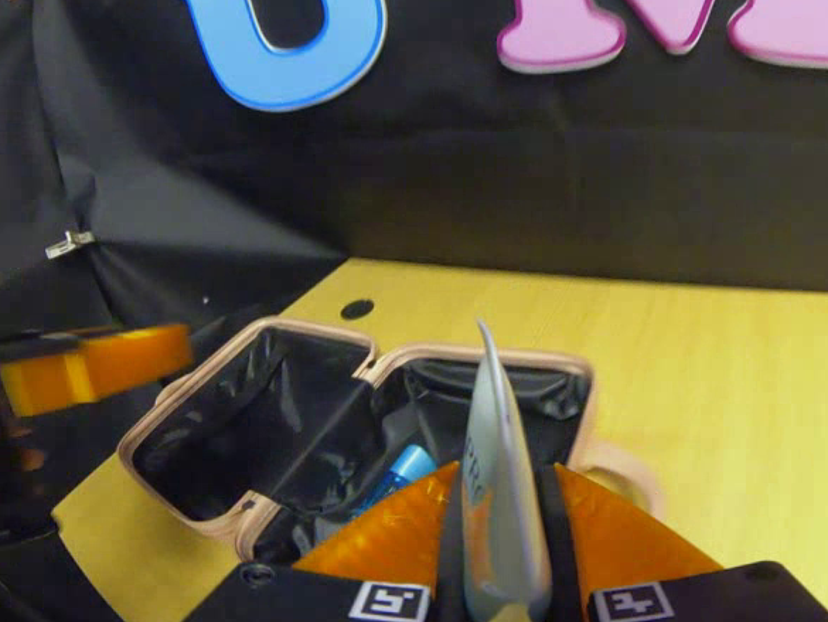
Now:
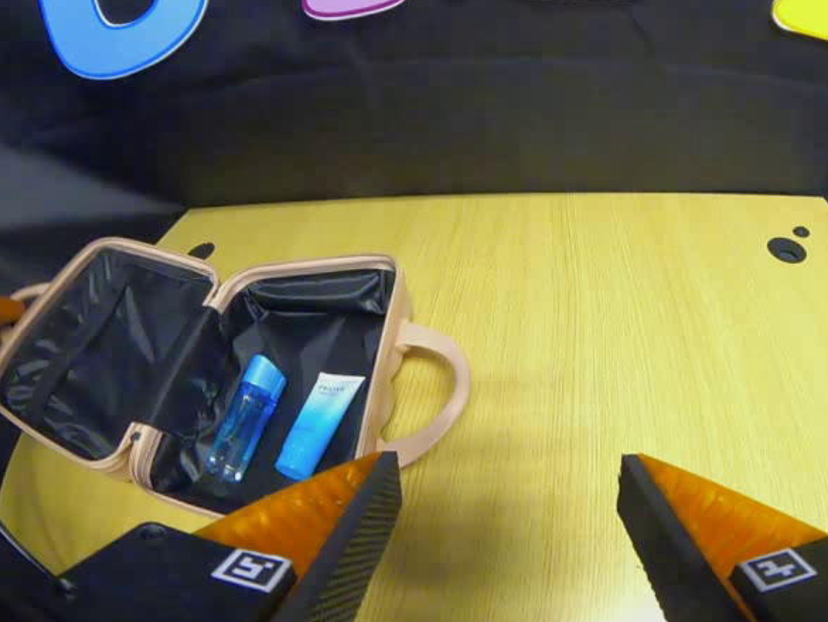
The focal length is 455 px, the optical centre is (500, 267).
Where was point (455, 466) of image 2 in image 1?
hidden
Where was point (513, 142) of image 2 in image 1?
[724, 226]
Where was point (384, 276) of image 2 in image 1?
[573, 380]
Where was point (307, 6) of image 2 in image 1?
[504, 51]
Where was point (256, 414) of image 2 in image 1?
hidden
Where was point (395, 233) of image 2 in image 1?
[580, 317]
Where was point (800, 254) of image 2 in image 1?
out of view
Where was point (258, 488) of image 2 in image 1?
hidden
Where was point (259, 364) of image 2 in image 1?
[412, 455]
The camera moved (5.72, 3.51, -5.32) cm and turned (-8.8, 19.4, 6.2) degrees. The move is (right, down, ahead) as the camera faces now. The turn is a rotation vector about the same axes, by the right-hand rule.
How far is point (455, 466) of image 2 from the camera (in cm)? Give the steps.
Same point in image 1: hidden, so can't triangulate
Estimated depth ~ 35.0 cm
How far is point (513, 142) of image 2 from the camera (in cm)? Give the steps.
Same point in image 1: (724, 226)
Lens distortion: too large to triangulate
Estimated depth ~ 55.4 cm
